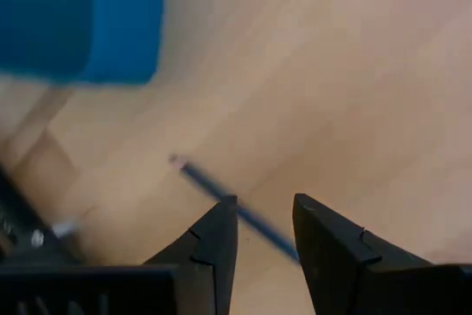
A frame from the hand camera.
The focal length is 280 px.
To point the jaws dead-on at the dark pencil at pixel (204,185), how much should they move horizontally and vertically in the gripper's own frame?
3.3 cm left, 2.7 cm down

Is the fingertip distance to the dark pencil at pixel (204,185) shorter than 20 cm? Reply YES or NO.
YES

